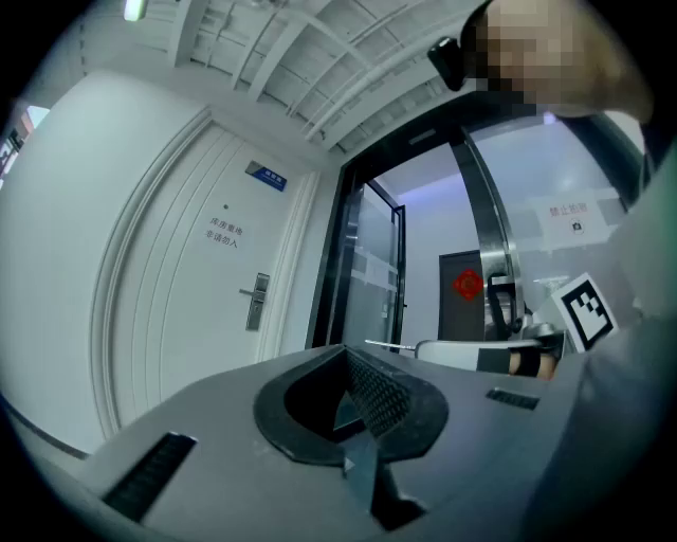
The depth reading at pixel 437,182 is 12.3 feet.
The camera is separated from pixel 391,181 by 12.7 feet.
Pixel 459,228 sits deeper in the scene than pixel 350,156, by 6.2 feet.
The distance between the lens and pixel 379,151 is 4.1 feet.
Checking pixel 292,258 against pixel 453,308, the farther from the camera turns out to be pixel 453,308.
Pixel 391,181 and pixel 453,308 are 11.6 feet apart.
